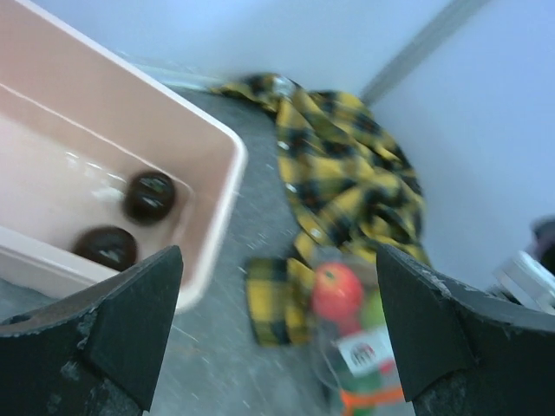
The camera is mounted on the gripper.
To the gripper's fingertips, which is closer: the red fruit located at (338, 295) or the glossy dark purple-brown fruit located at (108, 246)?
the glossy dark purple-brown fruit
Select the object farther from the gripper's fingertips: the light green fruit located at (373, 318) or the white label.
the light green fruit
